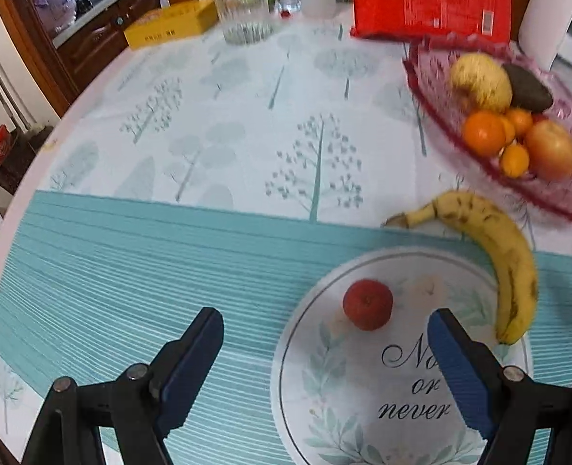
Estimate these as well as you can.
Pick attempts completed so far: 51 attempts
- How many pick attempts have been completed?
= 51 attempts
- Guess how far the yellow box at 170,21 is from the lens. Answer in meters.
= 0.411
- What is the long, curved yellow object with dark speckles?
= It is a banana.
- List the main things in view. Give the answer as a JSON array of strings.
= ["table covering", "small red ball", "banana", "bowl of fruit", "yellow box", "red container", "black gripper fingers"]
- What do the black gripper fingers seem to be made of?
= They seem to be made of black plastic.
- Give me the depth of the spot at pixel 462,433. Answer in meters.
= 0.146
